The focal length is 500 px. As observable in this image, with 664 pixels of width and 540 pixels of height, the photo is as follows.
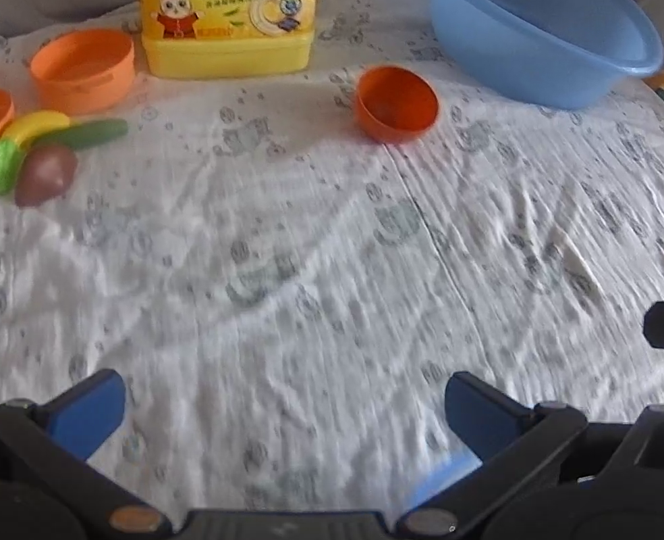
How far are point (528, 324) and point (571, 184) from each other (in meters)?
0.15

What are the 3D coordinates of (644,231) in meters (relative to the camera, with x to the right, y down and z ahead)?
(0.263, -0.029, 0.361)

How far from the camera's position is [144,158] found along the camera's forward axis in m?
0.33

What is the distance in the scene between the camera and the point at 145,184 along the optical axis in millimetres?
320

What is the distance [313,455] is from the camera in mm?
234

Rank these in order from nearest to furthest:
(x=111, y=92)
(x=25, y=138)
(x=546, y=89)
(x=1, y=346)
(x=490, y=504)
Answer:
(x=490, y=504) < (x=1, y=346) < (x=25, y=138) < (x=111, y=92) < (x=546, y=89)

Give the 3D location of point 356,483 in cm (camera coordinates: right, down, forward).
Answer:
(1.4, 10.3, 22.8)

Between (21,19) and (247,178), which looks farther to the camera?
(21,19)

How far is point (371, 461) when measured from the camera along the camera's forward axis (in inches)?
9.28

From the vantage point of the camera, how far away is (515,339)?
289 mm

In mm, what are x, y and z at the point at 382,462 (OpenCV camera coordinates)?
(27, 95, 236)

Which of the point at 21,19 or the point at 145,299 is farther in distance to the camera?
the point at 21,19

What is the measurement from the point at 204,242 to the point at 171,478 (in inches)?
5.67

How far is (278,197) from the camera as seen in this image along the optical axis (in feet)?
1.07

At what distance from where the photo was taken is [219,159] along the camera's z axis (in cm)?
34.0

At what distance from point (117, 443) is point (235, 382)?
2.71 inches

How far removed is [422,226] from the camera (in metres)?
0.33

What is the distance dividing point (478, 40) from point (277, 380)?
1.104 ft

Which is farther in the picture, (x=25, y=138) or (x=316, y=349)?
(x=25, y=138)

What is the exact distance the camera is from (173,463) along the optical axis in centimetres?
22.1

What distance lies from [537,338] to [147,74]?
374 mm

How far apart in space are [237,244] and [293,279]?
4.2 cm

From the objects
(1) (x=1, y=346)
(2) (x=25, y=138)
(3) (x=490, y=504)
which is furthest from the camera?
(2) (x=25, y=138)
